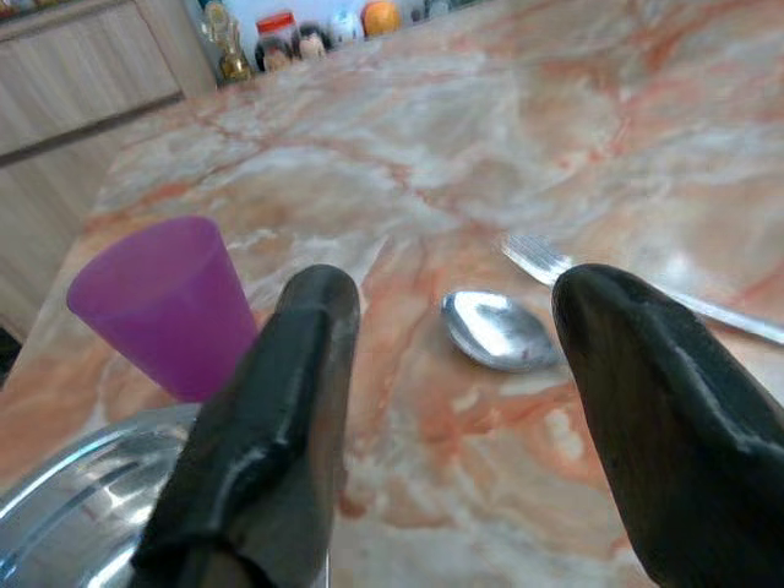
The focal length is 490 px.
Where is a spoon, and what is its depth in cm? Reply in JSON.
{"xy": [496, 328], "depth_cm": 22.9}
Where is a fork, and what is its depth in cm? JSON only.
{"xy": [539, 257], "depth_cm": 28.1}
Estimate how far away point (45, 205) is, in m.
0.882
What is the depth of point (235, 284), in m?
0.244
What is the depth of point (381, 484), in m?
0.200
